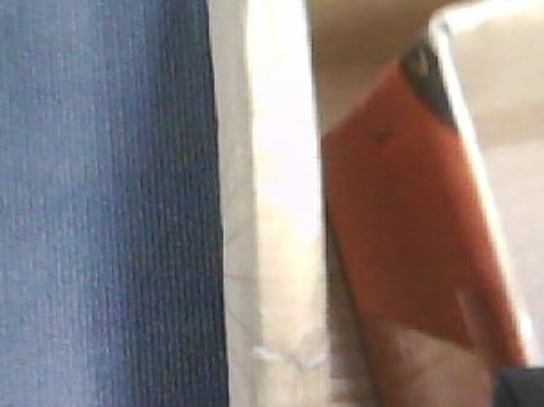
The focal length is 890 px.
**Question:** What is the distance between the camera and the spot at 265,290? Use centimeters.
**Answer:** Roughly 11.7 centimeters.

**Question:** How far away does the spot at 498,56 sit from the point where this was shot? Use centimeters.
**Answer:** Roughly 17.2 centimeters.

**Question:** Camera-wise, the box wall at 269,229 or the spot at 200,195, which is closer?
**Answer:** The box wall at 269,229.

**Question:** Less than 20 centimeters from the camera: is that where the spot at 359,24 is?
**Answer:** Nope.

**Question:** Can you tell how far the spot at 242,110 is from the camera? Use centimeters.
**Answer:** Roughly 12.3 centimeters.

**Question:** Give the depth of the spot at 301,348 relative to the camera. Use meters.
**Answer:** Roughly 0.118 meters.

